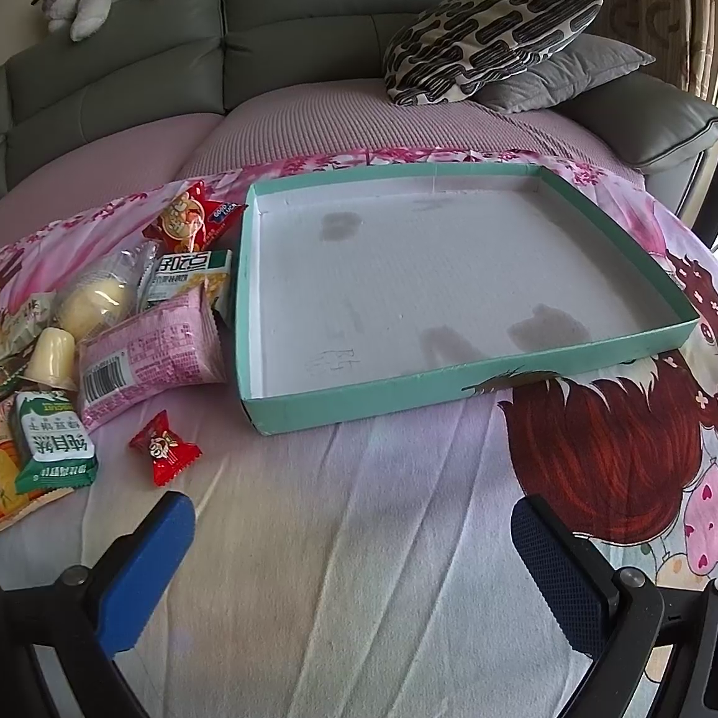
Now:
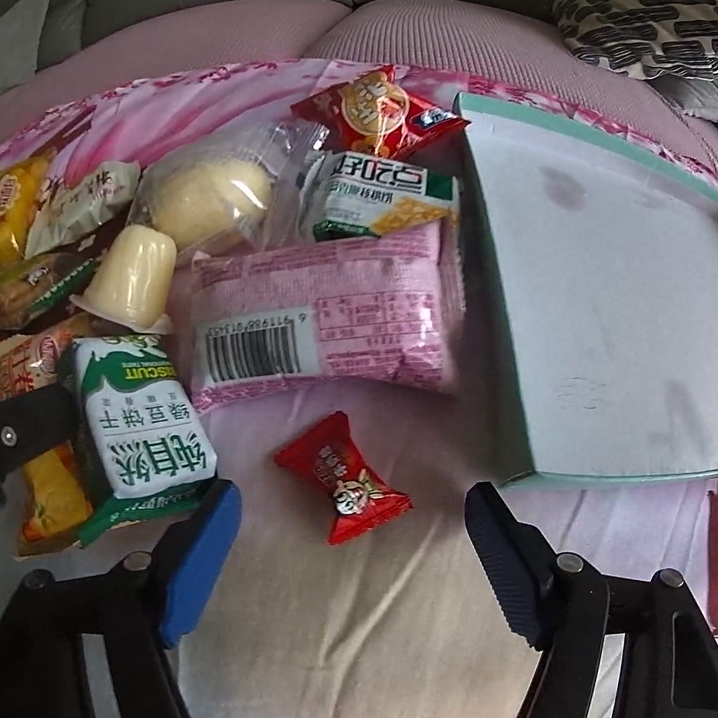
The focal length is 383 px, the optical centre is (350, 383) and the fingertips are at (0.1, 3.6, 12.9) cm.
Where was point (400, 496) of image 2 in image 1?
[192, 446]
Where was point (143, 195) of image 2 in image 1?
[53, 311]
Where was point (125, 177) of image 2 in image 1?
[47, 302]
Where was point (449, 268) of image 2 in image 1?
[206, 309]
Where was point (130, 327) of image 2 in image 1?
[48, 385]
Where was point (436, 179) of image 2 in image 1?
[216, 255]
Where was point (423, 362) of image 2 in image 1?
[185, 362]
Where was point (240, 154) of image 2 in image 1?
[100, 274]
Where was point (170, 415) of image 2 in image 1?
[68, 426]
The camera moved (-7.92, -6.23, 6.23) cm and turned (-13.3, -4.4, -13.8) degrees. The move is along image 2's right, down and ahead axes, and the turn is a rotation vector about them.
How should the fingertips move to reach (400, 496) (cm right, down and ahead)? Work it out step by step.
Match in image 1: (192, 446)
Lens distortion: too large to triangulate
Depth ≈ 11.3 cm
Right of the camera ≈ 1.6 cm
Down from the camera ≈ 3.5 cm
From the fingertips = (right, down, depth) − fingertips = (1.6, 3.5, 11.3) − (0.1, 3.6, 12.9) = (1.5, -0.1, -1.6) cm
Between the fingers? yes
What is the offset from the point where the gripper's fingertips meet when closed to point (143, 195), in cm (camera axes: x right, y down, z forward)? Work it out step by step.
Match in image 1: (53, 311)
Lens distortion: too large to triangulate
Depth ≈ 14.2 cm
Right of the camera ≈ -9.5 cm
Down from the camera ≈ -8.6 cm
From the fingertips = (right, down, depth) − fingertips = (-9.5, -8.6, 14.2) − (0.1, 3.6, 12.9) = (-9.6, -12.2, 1.3) cm
Between the fingers? no
